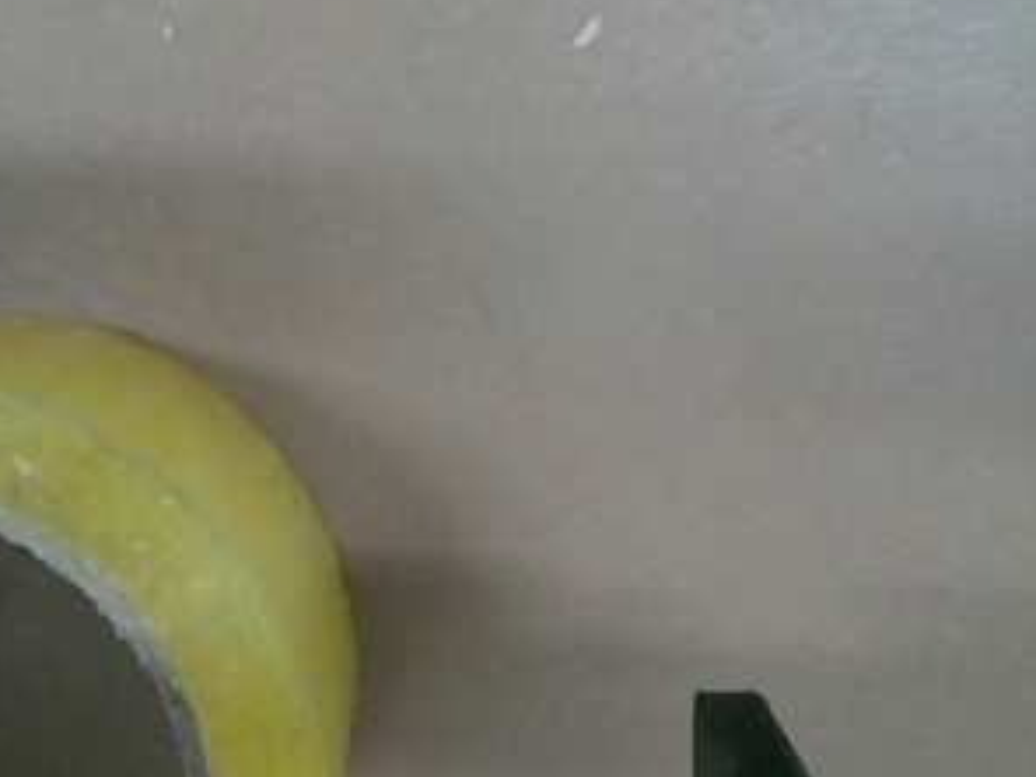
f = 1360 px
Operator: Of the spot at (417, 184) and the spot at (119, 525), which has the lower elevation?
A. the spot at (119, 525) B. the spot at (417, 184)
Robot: B. the spot at (417, 184)
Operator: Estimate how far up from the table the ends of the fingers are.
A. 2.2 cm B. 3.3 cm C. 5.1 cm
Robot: B. 3.3 cm
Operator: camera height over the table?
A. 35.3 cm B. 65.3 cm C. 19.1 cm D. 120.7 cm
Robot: C. 19.1 cm
